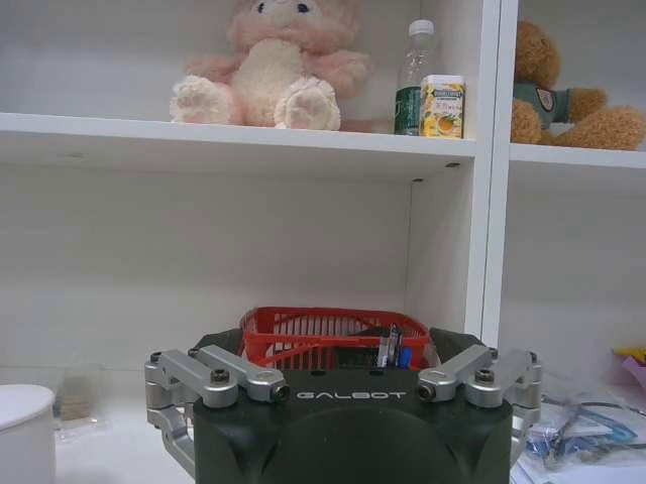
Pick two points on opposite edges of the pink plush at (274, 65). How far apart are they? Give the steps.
Actual size ≈ 24.4 cm
Opposite edges: (187, 65), (368, 65)
Size in the image = 368 − 187 = 181 px
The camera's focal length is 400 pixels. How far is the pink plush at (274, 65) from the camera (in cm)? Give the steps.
Distance from the camera = focal length × actual size / size in the image = 400 × 24.4 / 181 = 53.9 cm
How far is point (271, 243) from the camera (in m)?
0.645
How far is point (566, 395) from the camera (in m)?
0.546
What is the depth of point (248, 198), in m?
0.640
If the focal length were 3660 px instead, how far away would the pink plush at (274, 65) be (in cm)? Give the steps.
Distance from the camera = focal length × actual size / size in the image = 3660 × 24.4 / 181 = 493.4 cm
